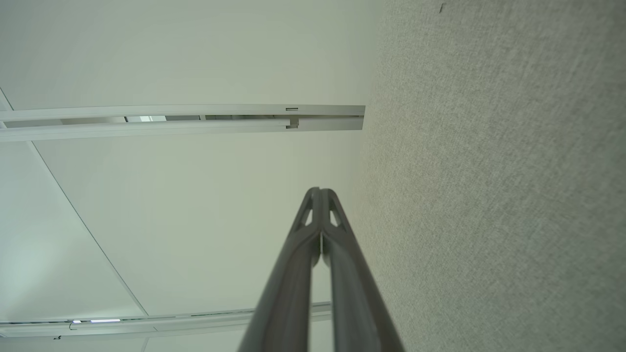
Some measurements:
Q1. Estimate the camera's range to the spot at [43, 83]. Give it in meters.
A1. approx. 0.384 m

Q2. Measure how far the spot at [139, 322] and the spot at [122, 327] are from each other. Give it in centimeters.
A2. approx. 5.9 cm

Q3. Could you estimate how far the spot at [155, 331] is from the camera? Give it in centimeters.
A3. approx. 75.5 cm

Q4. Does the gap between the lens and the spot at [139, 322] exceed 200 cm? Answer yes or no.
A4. no

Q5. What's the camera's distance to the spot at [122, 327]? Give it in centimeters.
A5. approx. 73.2 cm

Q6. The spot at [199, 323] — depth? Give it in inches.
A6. approx. 29.8 in

